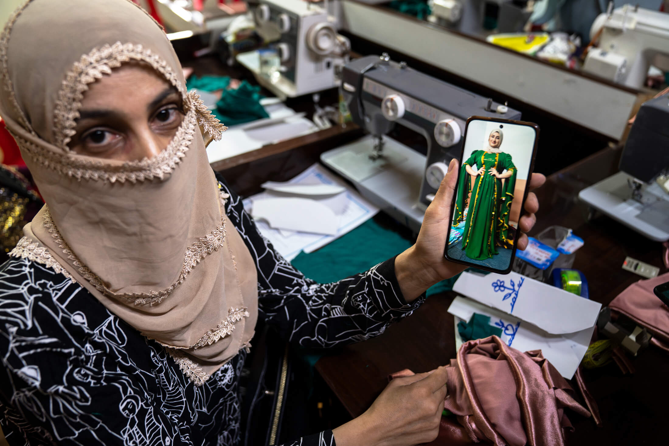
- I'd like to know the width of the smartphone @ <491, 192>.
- Around 7.5 cm.
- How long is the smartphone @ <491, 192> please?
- Around 16.3 cm.
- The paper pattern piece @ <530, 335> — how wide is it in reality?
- Around 9.7 cm.
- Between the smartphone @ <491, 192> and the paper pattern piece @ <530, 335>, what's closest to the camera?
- The smartphone.
